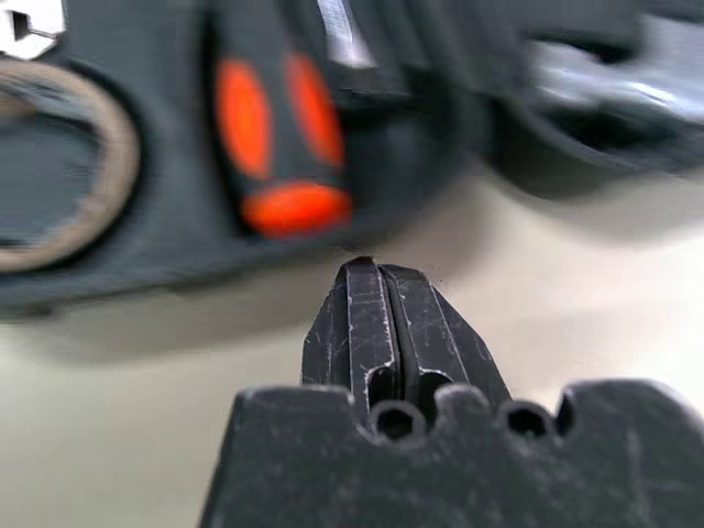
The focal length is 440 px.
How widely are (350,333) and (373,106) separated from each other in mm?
73

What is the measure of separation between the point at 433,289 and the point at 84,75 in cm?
9.8

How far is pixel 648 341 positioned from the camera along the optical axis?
0.376 feet

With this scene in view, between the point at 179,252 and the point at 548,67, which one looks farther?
the point at 548,67

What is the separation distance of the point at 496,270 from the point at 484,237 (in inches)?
0.39

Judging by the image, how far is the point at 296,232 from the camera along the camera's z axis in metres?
0.100

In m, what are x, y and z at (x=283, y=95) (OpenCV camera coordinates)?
(-0.016, -0.041, 0.109)

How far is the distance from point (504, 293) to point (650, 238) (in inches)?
1.79

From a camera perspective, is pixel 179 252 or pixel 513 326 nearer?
pixel 179 252

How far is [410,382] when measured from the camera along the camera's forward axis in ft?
0.214

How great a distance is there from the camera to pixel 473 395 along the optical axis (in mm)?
55

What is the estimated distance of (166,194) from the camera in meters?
0.095

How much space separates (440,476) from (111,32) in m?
0.123

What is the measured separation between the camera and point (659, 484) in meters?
0.043

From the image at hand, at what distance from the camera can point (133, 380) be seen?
0.341 ft

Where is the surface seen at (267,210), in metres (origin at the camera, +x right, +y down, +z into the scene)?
(-0.018, -0.011, 0.099)

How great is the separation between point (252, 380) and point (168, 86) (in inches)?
2.90

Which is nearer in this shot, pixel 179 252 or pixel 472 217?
pixel 179 252

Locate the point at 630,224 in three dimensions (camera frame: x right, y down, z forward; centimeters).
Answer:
(7.9, -1.0, 12.3)

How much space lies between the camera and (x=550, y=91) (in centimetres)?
11.9

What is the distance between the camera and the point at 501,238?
0.122 metres
